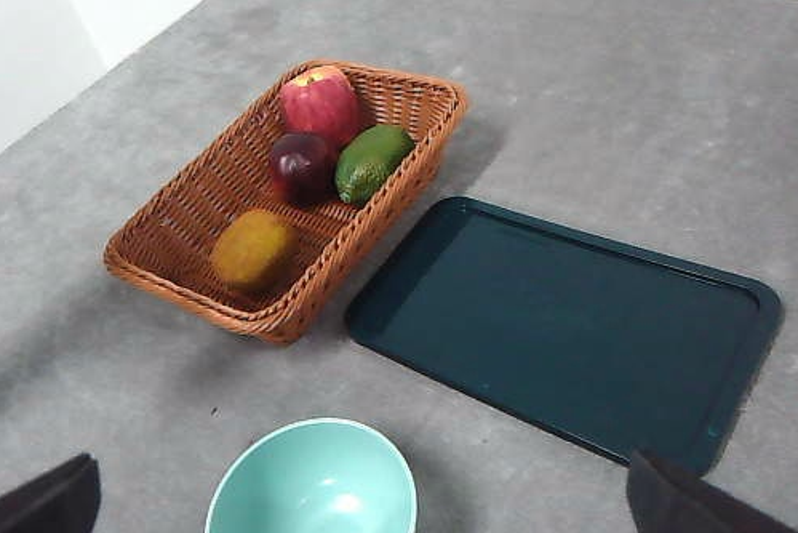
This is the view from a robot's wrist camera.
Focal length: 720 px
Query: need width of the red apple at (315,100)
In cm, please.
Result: 6.5 cm
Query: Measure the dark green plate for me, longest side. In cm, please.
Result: 26.5 cm
